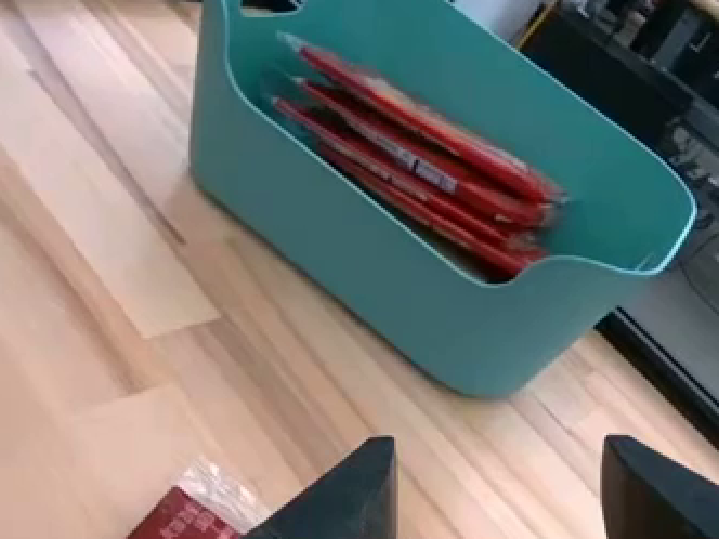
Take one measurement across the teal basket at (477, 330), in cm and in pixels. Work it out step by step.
Real size ≈ 24.3 cm
Edge pixels: (204, 11), (606, 313)
Size in pixels = √((606 - 204)² + (313 - 11)²) = 503 px
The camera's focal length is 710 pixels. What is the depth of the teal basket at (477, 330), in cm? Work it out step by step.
Distance = focal length · real size / size in pixels = 710 · 24.3 / 503 = 34.3 cm
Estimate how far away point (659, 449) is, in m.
0.441
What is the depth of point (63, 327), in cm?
30.0
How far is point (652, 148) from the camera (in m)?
2.293
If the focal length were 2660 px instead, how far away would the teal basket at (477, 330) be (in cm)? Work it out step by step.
Distance = focal length · real size / size in pixels = 2660 · 24.3 / 503 = 128.5 cm
